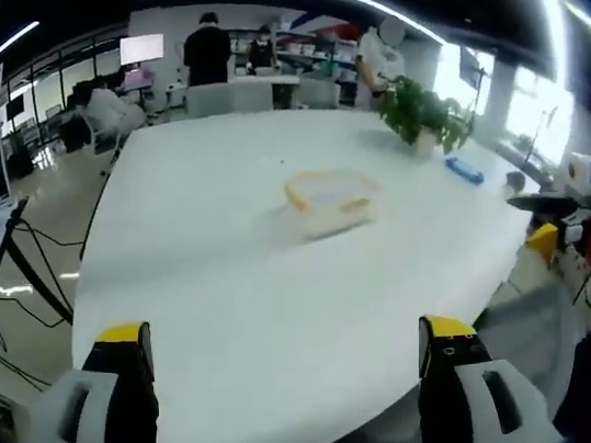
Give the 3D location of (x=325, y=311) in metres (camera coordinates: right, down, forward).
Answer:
(0.041, 0.122, 0.296)

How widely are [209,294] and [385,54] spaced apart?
187.1 centimetres

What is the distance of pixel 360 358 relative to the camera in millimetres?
245

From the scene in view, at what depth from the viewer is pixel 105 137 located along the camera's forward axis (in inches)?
59.82

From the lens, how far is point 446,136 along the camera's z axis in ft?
2.446

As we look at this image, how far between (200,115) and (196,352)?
1.065m

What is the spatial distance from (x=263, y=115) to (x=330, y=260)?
0.906m

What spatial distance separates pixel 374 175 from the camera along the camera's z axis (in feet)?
2.031

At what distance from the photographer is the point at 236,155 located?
0.644m

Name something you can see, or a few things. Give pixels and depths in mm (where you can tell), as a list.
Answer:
- large white table (256, 315): 282 mm
- clear plastic food container (331, 200)
- potted plant (423, 114): 680 mm

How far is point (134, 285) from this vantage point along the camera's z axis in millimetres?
282

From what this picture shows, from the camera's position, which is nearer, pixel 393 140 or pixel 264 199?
pixel 264 199

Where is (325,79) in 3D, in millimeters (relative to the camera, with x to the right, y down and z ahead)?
(402, -1827, 2588)

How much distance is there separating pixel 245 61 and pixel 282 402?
5.353m

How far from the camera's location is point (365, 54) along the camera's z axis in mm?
1329

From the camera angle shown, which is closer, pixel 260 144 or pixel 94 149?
pixel 260 144

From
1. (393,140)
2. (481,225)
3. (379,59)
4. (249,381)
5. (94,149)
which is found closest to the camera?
(249,381)

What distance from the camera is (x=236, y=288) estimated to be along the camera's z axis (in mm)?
311
